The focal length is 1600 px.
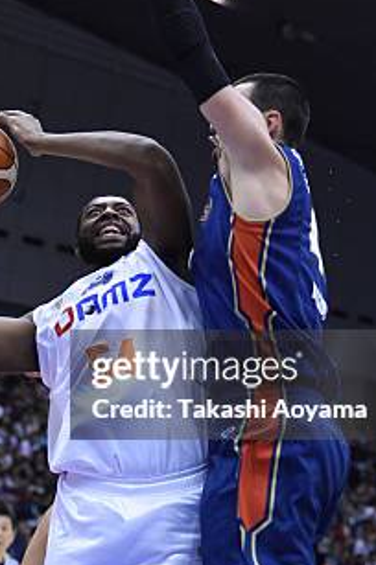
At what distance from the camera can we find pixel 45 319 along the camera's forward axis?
4145 millimetres

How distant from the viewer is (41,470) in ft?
75.5

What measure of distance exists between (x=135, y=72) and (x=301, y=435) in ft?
75.0

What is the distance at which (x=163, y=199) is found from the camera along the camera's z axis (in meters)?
4.03

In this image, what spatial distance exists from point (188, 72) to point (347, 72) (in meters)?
20.8

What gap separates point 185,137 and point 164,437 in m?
22.4

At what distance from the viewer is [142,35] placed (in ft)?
82.1

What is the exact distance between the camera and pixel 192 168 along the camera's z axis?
2523 centimetres

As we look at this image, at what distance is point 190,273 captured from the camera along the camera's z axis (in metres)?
4.08

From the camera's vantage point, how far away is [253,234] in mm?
3720

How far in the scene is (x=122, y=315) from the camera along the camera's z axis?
402 centimetres

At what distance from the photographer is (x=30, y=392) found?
25.0 meters

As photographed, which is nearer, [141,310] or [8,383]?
[141,310]

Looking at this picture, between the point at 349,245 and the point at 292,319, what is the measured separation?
26.3 m

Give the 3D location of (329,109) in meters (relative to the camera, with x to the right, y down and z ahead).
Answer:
(2.30, -2.83, 26.03)

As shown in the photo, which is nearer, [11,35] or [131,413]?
[131,413]

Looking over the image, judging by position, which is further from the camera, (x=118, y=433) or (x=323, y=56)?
(x=323, y=56)

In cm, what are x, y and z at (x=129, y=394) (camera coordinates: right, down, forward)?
(-14, 28, 398)

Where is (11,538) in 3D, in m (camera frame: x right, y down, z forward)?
(-1.00, 1.45, 9.12)

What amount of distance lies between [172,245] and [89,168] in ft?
75.6

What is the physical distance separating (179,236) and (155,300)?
0.63 feet

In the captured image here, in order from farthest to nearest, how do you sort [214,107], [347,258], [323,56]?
[347,258] → [323,56] → [214,107]

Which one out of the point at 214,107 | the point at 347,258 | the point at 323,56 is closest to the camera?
the point at 214,107
